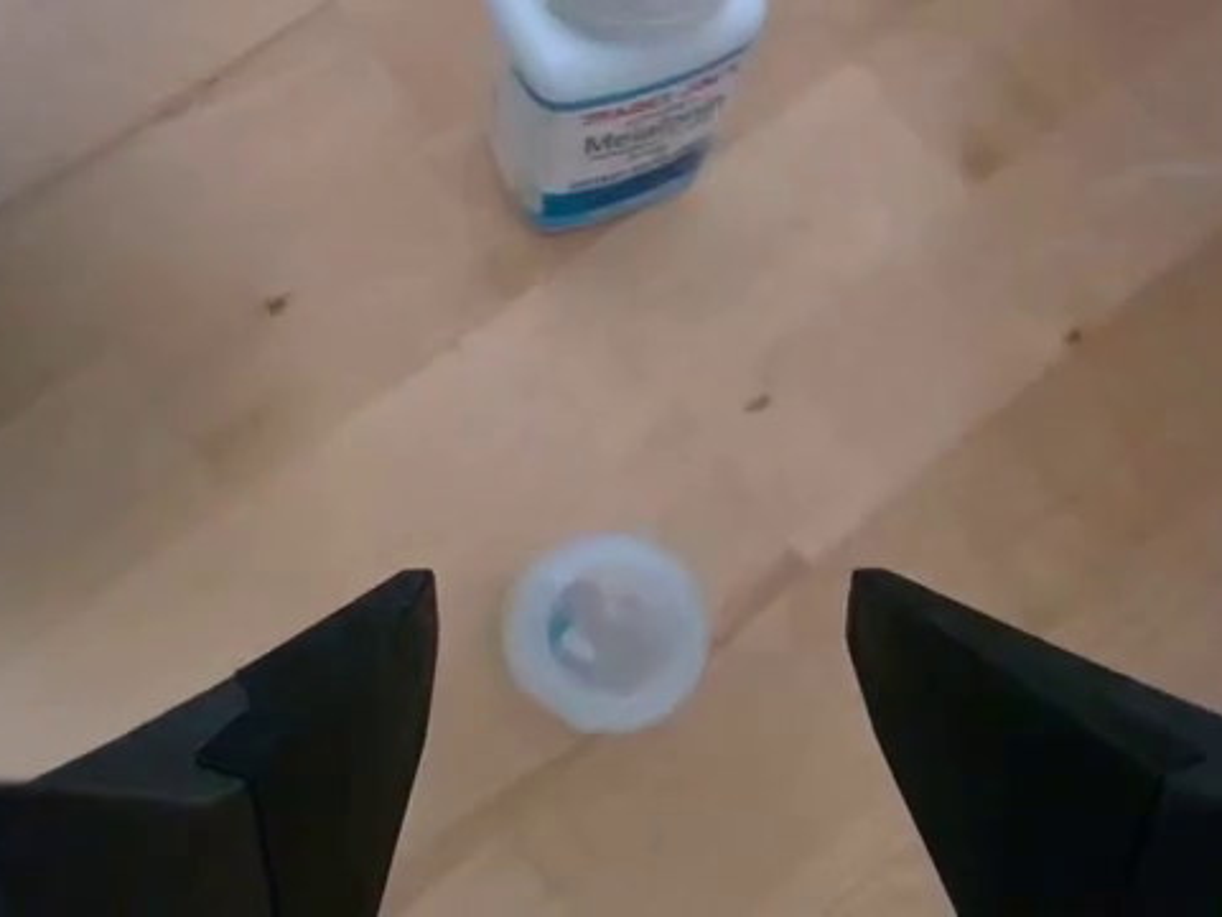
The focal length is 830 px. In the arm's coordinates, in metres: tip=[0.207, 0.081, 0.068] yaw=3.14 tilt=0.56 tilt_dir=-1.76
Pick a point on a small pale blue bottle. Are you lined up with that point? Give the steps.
Small pale blue bottle: at (607, 635)
Spot straight below the gripper: (568, 620)
Offset right in the picture: about 0.009 m
Offset up in the picture: about -0.003 m
Picture right, in the arm's axes = (cos(yaw), sin(yaw)) = (cos(3.14), sin(3.14)) = (-1.000, 0.002)
Picture up, in the arm's axes = (-sin(yaw), cos(yaw)) = (-0.002, -1.000)
Move = offset right * picture right + offset up * picture up = 0.009 * (-1.000, 0.002) + (-0.003) * (-0.002, -1.000) = (-0.009, 0.003) m
Goal = tip + move = (0.207, 0.081) + (-0.009, 0.003) = (0.198, 0.084) m
Distance to move = sqrt((-0.009)^2 + 0.003^2) = 0.009 m
Lined up (within 0.02 m)? 0.009 < 0.02, so yes
